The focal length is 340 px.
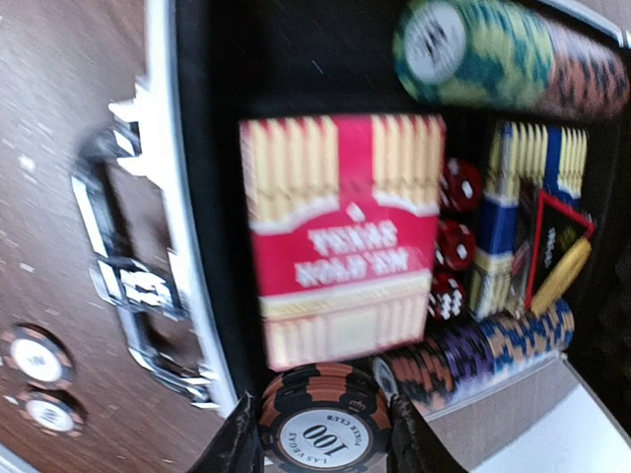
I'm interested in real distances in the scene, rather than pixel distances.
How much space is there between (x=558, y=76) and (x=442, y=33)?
4.5 cm

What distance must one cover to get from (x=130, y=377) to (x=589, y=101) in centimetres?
23.8

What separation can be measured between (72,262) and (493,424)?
35.9 centimetres

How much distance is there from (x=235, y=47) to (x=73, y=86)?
0.059 m

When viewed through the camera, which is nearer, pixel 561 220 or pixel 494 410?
pixel 561 220

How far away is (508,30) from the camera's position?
0.248 feet

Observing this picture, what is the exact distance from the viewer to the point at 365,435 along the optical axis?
7.9 cm

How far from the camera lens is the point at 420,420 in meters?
0.067

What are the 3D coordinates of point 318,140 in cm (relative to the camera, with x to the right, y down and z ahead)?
(0.0, -2.7, 9.4)

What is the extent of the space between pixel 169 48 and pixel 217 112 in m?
0.021

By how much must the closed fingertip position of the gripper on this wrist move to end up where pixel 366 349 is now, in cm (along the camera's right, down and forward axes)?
(1.7, -0.8, 3.7)

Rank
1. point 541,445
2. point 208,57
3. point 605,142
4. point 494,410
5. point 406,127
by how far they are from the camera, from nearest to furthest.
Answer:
point 208,57 < point 406,127 < point 605,142 < point 494,410 < point 541,445

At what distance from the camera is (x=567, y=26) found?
8.8 cm

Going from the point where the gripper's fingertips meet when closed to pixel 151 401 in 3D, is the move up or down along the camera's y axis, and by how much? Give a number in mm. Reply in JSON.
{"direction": "down", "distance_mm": 32}

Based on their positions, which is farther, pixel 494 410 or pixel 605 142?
pixel 494 410

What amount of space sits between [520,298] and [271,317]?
0.370 feet

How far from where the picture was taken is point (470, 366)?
0.441 feet

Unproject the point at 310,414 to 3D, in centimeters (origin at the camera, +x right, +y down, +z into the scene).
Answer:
(-0.3, 4.7, 8.0)

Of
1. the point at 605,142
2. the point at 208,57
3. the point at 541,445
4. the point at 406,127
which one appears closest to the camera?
the point at 208,57

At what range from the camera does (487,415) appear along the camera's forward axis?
249 millimetres

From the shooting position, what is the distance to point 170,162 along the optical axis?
7.6 cm

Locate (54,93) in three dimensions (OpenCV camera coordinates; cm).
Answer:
(-9.3, -4.9, 8.4)

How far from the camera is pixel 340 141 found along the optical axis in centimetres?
9.5

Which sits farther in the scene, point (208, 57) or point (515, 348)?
point (515, 348)

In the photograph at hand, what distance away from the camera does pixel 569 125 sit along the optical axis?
0.122 metres

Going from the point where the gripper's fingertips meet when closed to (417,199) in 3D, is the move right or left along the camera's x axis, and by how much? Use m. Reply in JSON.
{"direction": "right", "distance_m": 0.031}

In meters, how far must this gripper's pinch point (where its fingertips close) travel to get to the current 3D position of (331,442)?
0.012
